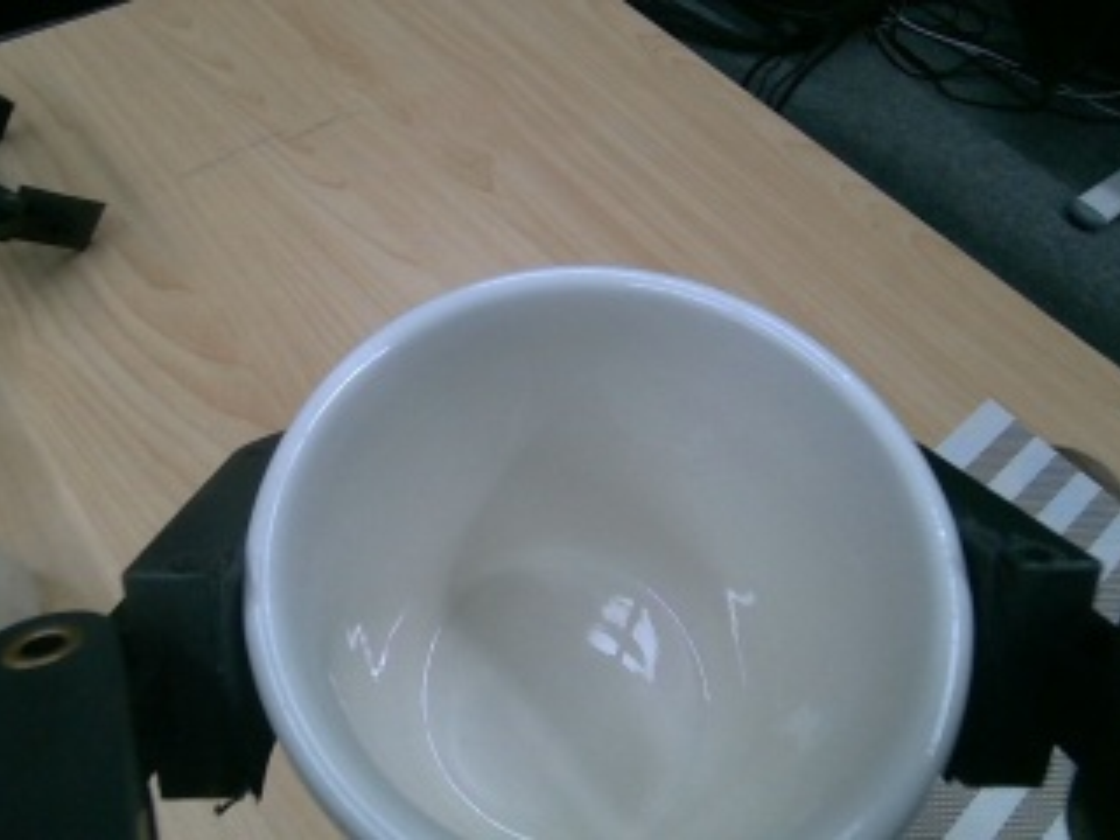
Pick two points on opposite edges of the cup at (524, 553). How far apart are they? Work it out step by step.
True size ≈ 6.7 cm
Edge pixels: (250, 553), (960, 553)
Size in the image = 960 - 250 = 710 px
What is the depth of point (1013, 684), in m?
0.069
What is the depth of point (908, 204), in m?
1.381
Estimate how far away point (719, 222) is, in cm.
40.4
